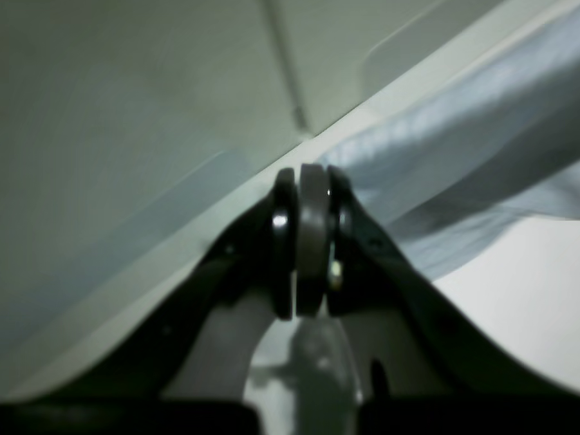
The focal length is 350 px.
> How far back from the spot at pixel (80, 421) is the spot at pixel (331, 403) along the optical axis?
a) 3.5 inches b) 29.2 inches c) 14.4 inches d) 7.1 inches
c
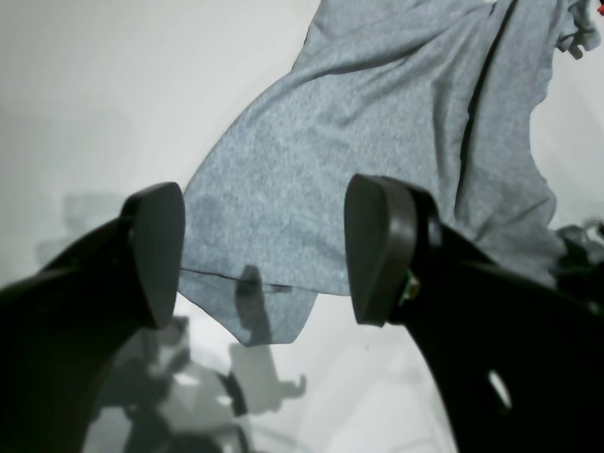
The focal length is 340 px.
> How far back from the spot at pixel (342, 274) is the spot at pixel (572, 30) along the optical axis?
a) 20.7 inches b) 6.7 inches c) 3.8 inches d) 11.8 inches
b
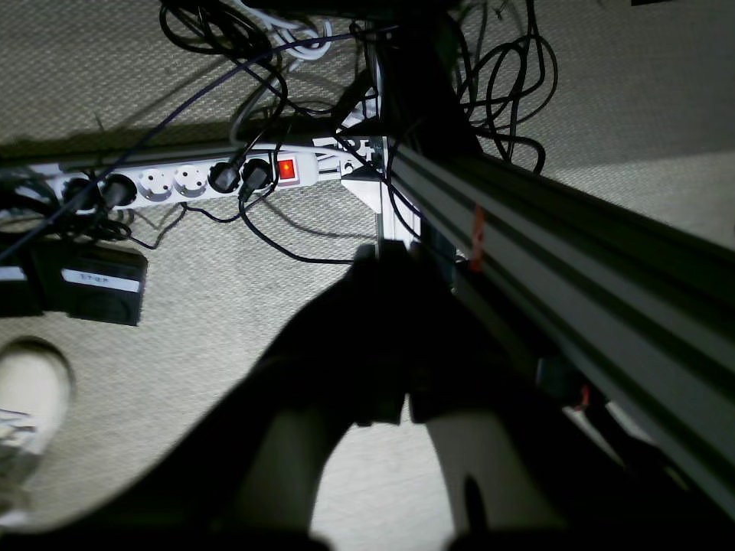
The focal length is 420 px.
> How far back from the spot at pixel (508, 285) is the spot at pixel (142, 445) along the optical axis?
a) 38.3 inches b) 142.2 inches c) 19.9 inches d) 73.8 inches
c
